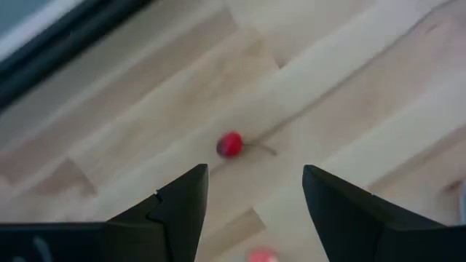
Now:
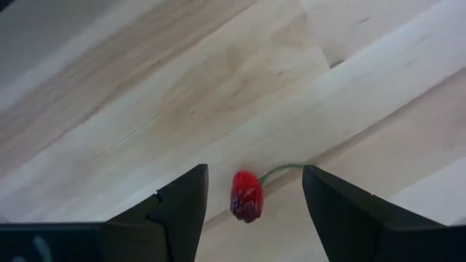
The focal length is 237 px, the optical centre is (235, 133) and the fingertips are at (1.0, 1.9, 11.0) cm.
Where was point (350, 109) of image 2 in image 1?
[295, 93]
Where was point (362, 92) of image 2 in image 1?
[302, 82]
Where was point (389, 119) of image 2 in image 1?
[324, 97]
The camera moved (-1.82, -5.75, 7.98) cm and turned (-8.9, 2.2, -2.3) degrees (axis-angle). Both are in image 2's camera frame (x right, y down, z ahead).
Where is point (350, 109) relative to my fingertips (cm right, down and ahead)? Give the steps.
Same point in image 1: (295, 93)
Lens distortion: small
Corrected for the turn = (295, 93) rotated by (8.9, -2.2, 2.3) degrees = (290, 57)
Shift in x = 290 − 350 = -60 px
Pixels from centre = 290 − 235 = 55 px
Depth = (focal length × move right − pixels from centre × move ahead) / shift = (237 × (-1.82) − 55 × 7.98) / (-60) = (-431.34 − 438.9) / (-60) = -870.24 / (-60) = 14.5 cm
Right of the camera = (x − centre x) × depth / focal length = (350 − 235) × 14.5 / 237 = 7.0 cm
Down from the camera = (y − centre y) × depth / focal length = (109 − 133) × 14.5 / 237 = -1.5 cm
From the fingertips = (right, down, depth) − fingertips = (7.0, -1.5, 14.5) − (1.0, 1.9, 11.0) = (6.0, -3.4, 3.5) cm
Between the fingers? no
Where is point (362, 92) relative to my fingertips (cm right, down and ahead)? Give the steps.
Same point in image 1: (302, 82)
Lens distortion: small
Corrected for the turn = (302, 82) rotated by (8.9, -2.2, 2.3) degrees = (298, 45)
Shift in x = 298 − 362 = -64 px
Pixels from centre = 298 − 235 = 63 px
Depth = (focal length × move right − pixels from centre × move ahead) / shift = (237 × (-1.82) − 63 × 7.98) / (-64) = (-431.34 − 502.74) / (-64) = -934.08 / (-64) = 14.6 cm
Right of the camera ≈ 8.0 cm
Down from the camera ≈ -2.6 cm
From the fingertips = (right, down, depth) − fingertips = (8.0, -2.6, 14.6) − (1.0, 1.9, 11.0) = (7.0, -4.5, 3.6) cm
Between the fingers? no
